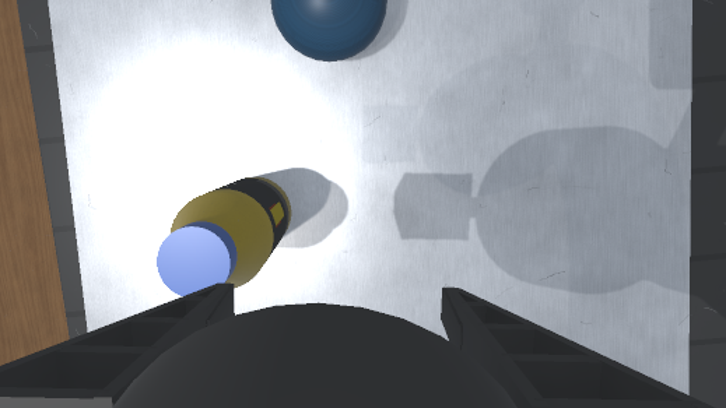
What is the depth value of the bottle located at (224,235) (inches)?
=> Roughly 8.6 inches.
Where along the depth axis is the ball located at (329,0), counting from the camera (inches)?
=> The depth is 10.6 inches.
Depth estimate for the point at (575,136), please. I need it in inches.
=> The camera is 13.6 inches from the point at (575,136).
Need depth of the point at (617,34) from the camera. I need it in inches.
=> Its depth is about 13.3 inches.
Need the farther of the point at (522,104) and the point at (297,0) from the camera.
=> The point at (522,104) is further away.
how far between the bottle located at (224,235) and the point at (297,0)
I need it in inches.
=> Somewhere around 5.2 inches.
Please tell me the depth of the point at (516,308) as seen from the camera. I need it in inches.
=> That's 14.2 inches.
I need to know if the point at (314,242) is closer than 10 inches to the camera.
=> Nope
